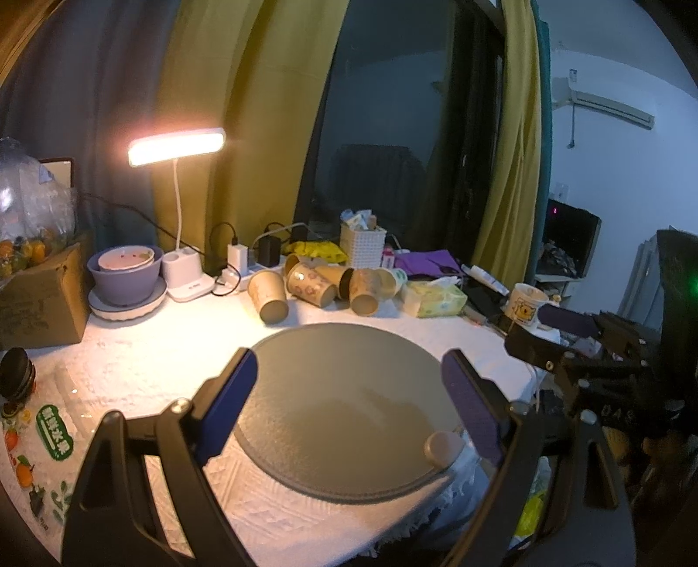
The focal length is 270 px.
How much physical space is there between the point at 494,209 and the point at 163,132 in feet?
4.147

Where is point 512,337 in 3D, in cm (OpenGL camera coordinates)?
(10.6, -3.5, -14.6)

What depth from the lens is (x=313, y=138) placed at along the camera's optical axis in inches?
24.70

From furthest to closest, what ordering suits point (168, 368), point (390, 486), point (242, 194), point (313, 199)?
point (313, 199), point (242, 194), point (168, 368), point (390, 486)

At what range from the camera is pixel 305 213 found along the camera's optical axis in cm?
70.5

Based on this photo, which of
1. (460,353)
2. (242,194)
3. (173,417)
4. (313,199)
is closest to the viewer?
(173,417)

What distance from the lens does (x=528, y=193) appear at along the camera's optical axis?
1033 mm

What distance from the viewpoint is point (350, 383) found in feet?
1.115

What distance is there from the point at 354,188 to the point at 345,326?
56.6 cm

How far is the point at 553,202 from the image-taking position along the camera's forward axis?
1.527m

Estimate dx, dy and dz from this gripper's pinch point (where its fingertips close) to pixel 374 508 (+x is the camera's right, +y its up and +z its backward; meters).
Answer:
(0.025, -0.176, -0.052)

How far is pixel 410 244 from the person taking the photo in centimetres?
127.5

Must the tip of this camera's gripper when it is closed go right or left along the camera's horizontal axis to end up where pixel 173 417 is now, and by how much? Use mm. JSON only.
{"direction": "left", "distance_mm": 57}

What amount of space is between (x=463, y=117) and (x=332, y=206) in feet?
2.851

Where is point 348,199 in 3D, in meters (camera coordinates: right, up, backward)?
(0.002, 0.280, -0.869)

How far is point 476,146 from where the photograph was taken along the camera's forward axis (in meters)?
1.072

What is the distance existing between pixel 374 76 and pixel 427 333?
85.0cm

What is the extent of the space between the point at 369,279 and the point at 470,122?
1059 mm

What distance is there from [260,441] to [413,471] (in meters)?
0.163

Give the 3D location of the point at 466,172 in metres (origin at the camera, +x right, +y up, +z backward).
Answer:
(0.566, 0.525, -1.115)

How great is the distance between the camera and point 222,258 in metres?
0.562

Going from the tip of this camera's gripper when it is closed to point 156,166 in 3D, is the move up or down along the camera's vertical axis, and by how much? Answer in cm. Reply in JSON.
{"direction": "up", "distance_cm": 25.4}

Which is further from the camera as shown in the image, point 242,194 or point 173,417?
point 242,194

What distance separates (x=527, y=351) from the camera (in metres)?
0.137

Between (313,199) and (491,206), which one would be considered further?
(491,206)

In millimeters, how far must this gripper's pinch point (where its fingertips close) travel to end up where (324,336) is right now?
310

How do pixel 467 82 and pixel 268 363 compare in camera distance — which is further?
pixel 467 82
